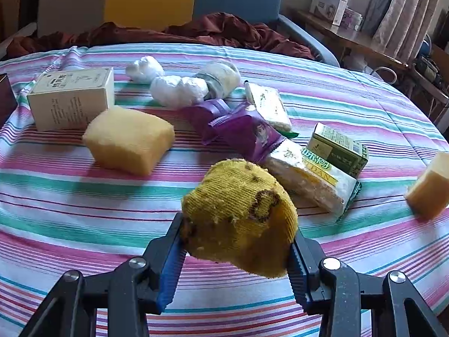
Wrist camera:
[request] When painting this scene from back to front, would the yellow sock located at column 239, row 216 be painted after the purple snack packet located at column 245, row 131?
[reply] Yes.
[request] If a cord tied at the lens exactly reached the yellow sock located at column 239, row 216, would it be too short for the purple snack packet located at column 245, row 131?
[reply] Yes.
